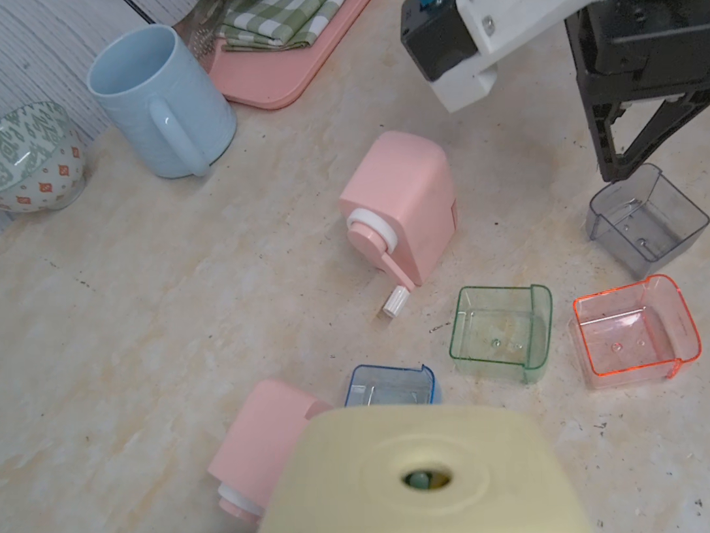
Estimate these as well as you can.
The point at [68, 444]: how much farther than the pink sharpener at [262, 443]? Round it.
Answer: About 11 centimetres
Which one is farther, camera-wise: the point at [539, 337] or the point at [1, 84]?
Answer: The point at [1, 84]
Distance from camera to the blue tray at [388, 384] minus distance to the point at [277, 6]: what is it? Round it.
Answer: About -27 centimetres
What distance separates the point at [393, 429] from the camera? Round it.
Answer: About 8 centimetres
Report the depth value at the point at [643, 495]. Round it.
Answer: About 21 centimetres
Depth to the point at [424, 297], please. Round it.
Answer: About 32 centimetres
